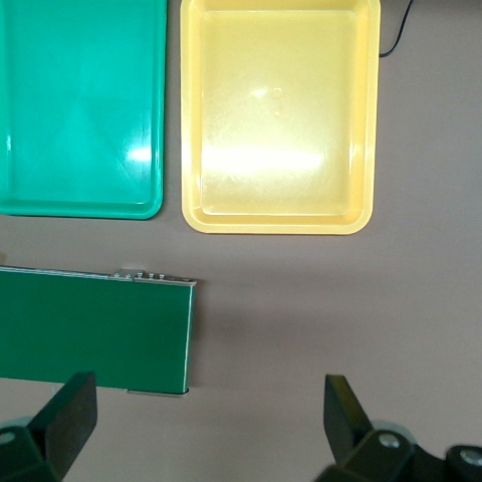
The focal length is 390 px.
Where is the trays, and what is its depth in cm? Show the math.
Pixel: (272, 216)
Endpoints: (181, 117), (376, 117)
Apparent span = 376 - 181 = 195 px
True span ≈ 26.8 cm
Distance from the camera = focal length · true span / apparent span = 390 · 26.8 / 195 = 53.6 cm
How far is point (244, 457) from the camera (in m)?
0.61
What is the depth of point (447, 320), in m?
0.58
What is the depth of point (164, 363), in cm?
52.3
